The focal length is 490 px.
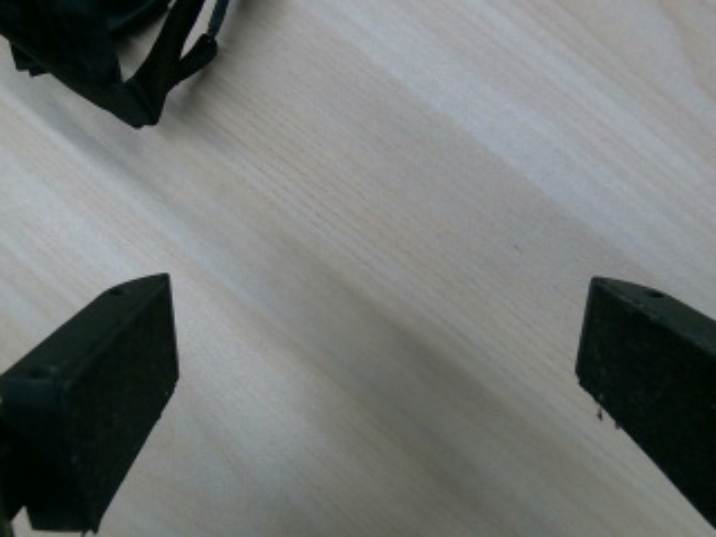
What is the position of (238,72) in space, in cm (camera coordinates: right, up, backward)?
(-3.7, 6.0, -14.7)

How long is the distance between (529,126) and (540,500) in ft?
0.369

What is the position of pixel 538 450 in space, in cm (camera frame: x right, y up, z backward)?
(5.4, -5.5, -14.8)

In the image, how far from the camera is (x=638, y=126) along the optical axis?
5.83 inches

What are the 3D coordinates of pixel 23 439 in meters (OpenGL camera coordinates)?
(-0.042, -0.022, -0.059)

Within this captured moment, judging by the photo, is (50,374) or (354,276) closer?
(50,374)

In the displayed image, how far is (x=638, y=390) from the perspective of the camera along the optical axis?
0.082 metres

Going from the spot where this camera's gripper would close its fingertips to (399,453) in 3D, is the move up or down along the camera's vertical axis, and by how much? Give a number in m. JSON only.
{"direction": "down", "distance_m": 0.050}

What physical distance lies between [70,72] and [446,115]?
0.106m

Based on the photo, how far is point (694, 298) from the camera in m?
0.148

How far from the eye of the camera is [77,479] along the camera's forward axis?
0.202ft

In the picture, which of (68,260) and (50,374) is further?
(68,260)

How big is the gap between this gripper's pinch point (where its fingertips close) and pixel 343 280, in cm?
3.6

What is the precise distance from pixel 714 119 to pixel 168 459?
0.194m

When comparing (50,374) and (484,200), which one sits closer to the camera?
(50,374)

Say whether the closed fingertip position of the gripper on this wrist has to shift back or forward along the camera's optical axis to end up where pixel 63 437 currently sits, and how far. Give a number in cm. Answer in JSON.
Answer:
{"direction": "back", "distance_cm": 5.3}

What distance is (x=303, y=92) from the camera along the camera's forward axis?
14.7cm

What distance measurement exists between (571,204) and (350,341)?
3.06 inches

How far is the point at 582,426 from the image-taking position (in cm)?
14.8

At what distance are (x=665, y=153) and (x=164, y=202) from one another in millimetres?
152

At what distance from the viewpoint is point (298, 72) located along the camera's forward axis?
147 millimetres

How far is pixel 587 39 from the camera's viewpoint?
148mm

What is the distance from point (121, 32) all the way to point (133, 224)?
2.39 inches

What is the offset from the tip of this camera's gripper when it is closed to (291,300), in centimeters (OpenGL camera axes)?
(-2.4, -0.3, -3.5)

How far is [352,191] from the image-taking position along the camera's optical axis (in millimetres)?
147
